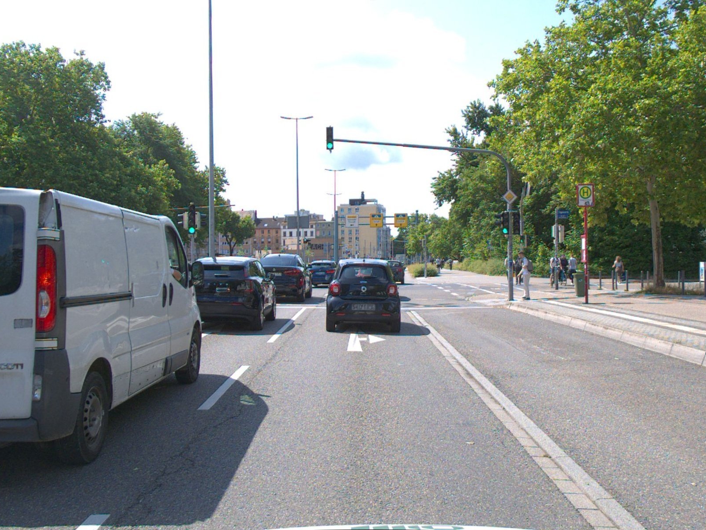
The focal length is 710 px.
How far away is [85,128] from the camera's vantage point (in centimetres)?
5204

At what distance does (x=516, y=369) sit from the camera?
31.5 ft

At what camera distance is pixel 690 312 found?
589 inches

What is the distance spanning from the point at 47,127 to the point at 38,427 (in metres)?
49.9

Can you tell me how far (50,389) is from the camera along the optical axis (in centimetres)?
443

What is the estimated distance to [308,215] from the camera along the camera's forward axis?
5725 cm

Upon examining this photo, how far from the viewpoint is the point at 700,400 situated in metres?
7.19

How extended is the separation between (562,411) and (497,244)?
59902 mm

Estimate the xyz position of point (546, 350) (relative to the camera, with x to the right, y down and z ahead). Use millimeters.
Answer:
(3064, 1297, 11216)

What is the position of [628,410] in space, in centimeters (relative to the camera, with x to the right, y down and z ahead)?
(269, 135, 690)

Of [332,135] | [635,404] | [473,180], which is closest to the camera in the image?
[635,404]

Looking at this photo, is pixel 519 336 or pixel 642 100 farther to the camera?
pixel 642 100

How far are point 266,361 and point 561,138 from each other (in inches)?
596

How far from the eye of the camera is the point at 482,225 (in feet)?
221

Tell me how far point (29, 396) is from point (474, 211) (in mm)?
66212

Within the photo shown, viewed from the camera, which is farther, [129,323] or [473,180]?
[473,180]

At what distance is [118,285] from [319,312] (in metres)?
14.6

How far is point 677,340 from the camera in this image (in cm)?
1074

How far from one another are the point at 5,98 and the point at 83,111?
5180 millimetres

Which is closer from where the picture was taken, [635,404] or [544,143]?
[635,404]

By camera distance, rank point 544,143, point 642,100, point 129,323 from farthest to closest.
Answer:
point 544,143 → point 642,100 → point 129,323

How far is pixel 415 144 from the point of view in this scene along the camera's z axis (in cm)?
2712

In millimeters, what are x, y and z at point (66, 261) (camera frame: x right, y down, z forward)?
(-1938, -22, 4870)
